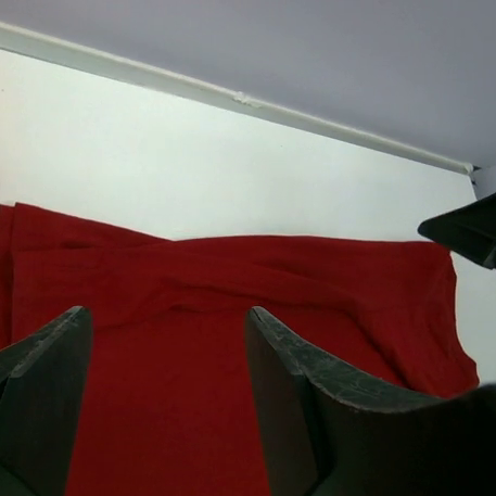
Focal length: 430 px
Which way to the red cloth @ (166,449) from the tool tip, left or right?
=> Horizontally, the red cloth @ (166,449) is offset from the gripper to the left.
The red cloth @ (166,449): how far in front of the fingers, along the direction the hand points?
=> Along the tool axis, the red cloth @ (166,449) sits beyond the tool tip by 3.2cm.
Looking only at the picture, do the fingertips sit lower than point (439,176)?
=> Yes.
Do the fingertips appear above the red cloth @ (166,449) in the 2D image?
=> Yes.
